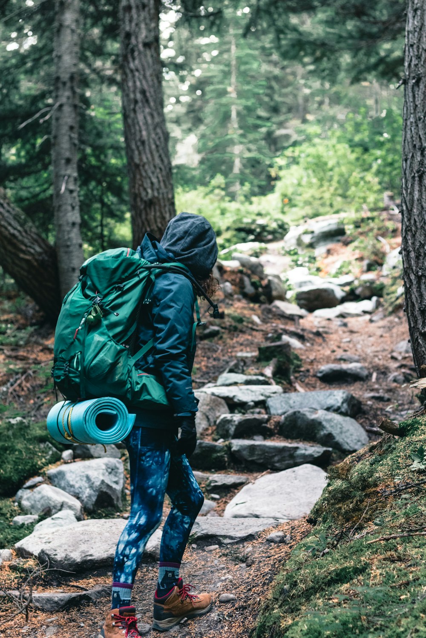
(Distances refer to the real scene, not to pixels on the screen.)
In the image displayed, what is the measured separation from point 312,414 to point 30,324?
4.78 metres

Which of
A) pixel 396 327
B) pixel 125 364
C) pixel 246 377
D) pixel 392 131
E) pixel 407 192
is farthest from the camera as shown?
pixel 392 131

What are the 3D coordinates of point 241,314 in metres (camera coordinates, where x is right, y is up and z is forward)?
(0.49, 0.08, 9.17)

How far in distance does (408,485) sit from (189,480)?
110 centimetres

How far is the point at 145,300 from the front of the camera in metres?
2.67

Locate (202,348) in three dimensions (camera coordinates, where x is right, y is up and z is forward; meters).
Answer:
(-0.15, -0.42, 7.76)

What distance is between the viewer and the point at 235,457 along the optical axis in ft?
17.1

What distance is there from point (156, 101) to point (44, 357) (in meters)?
3.94

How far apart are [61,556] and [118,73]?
10.5 meters

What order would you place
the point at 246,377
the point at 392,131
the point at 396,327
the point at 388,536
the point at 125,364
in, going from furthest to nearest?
1. the point at 392,131
2. the point at 396,327
3. the point at 246,377
4. the point at 125,364
5. the point at 388,536

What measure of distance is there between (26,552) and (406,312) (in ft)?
9.62

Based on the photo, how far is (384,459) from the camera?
115 inches

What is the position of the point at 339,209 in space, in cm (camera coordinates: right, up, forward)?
(427, 372, 1811)

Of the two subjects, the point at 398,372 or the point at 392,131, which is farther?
the point at 392,131

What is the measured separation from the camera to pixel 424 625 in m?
1.54

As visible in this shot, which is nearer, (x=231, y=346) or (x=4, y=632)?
(x=4, y=632)

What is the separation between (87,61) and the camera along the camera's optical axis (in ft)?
35.9

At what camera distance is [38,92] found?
10867mm

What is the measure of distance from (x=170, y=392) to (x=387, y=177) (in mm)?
15824

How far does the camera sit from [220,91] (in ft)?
100

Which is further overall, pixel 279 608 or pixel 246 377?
pixel 246 377

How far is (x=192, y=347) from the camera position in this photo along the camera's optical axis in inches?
110

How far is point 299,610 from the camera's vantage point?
206cm
